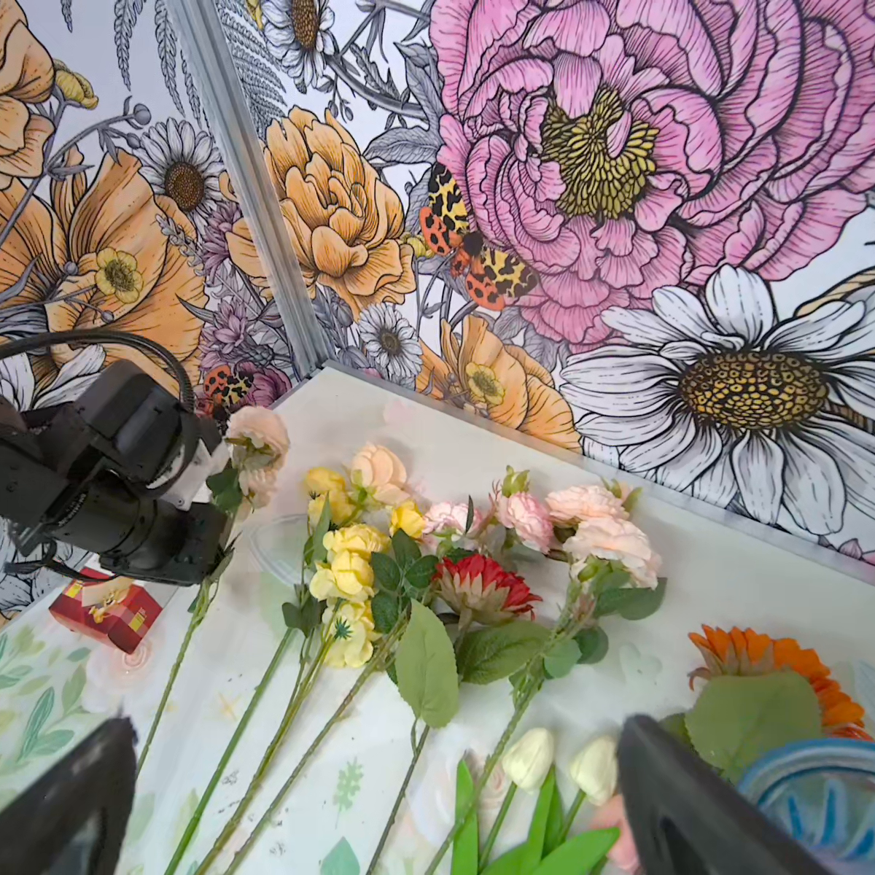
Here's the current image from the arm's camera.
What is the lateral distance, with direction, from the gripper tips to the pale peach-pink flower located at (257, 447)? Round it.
Left by 13 cm
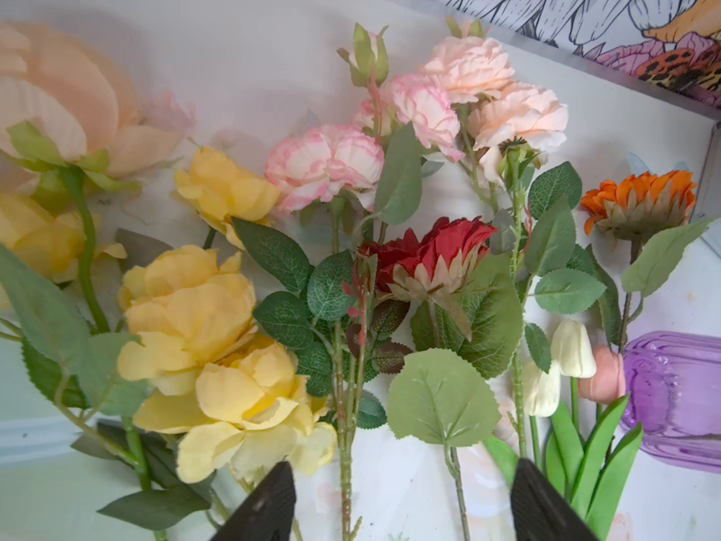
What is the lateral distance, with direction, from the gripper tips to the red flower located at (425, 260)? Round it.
Right by 1 cm
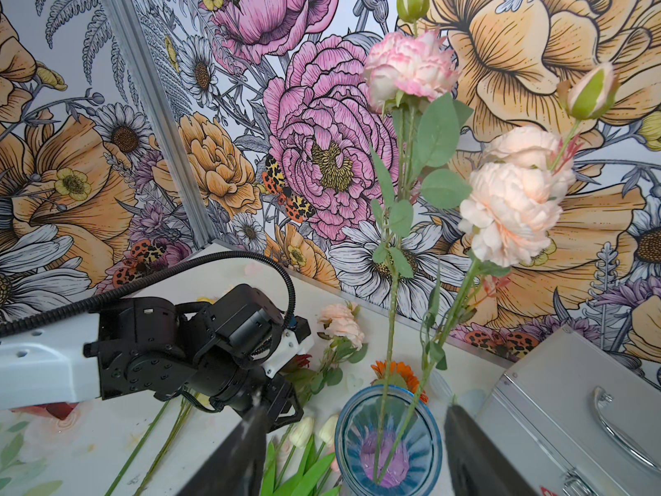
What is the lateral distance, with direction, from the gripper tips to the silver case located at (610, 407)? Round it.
Right by 31 cm
